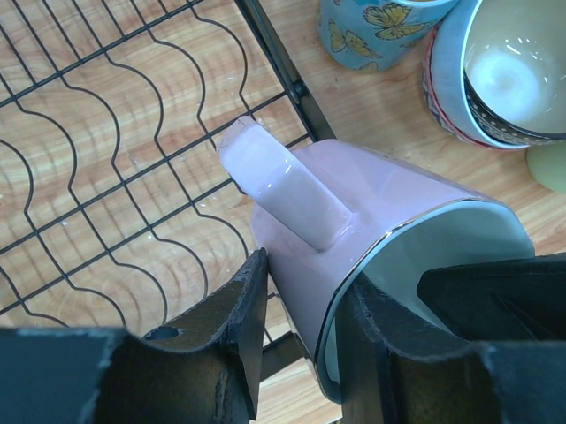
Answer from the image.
What's the distance to the spot at x=516, y=283 from the camera position?
A: 117 mm B: 191 mm
-> A: 117 mm
Which is closer to where the photo was taken from, the spot at x=125, y=253 or the spot at x=420, y=264?
A: the spot at x=420, y=264 B: the spot at x=125, y=253
-> A: the spot at x=420, y=264
How much distance lies between the spot at x=125, y=253 and the spot at x=516, y=283, point to point?
A: 360 mm B: 507 mm C: 255 mm D: 715 mm
-> C: 255 mm
How far back from the lens is the spot at x=222, y=59?
A: 117 mm B: 183 mm C: 451 mm D: 287 mm
-> D: 287 mm
Between the spot at x=472, y=102 and the spot at x=420, y=264, how far is it?
A: 186 mm B: 132 mm
-> B: 132 mm
Depth-wise, the spot at x=355, y=291 or the spot at x=176, y=95: which comes first?
A: the spot at x=176, y=95 B: the spot at x=355, y=291
-> B: the spot at x=355, y=291
